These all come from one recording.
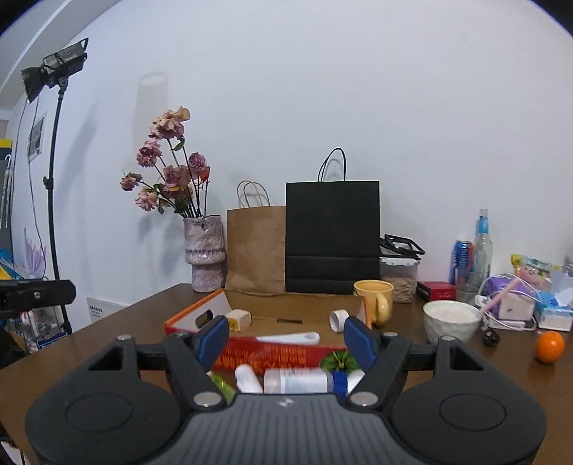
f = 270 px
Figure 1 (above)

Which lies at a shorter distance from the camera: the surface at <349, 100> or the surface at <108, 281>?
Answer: surface at <349, 100>
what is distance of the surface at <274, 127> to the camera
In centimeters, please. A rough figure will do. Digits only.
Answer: 78
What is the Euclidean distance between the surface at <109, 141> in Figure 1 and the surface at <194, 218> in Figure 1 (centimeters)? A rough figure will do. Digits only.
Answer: 74
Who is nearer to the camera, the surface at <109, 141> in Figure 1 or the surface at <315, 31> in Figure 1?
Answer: surface at <315, 31> in Figure 1
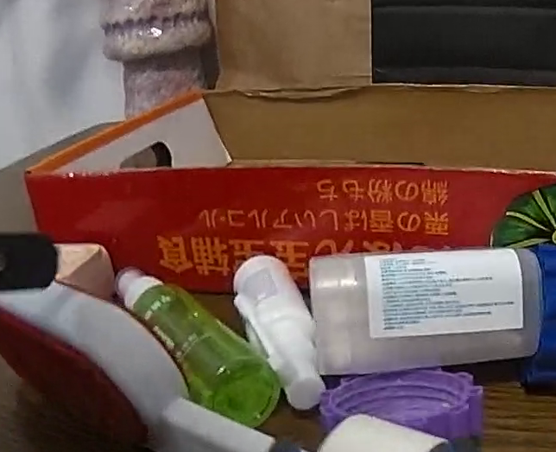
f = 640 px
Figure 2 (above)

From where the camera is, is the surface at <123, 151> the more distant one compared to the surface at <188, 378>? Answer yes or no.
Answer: yes
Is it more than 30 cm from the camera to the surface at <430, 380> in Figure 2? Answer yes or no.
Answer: no
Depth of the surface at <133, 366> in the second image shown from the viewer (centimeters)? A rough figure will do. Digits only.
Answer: 20
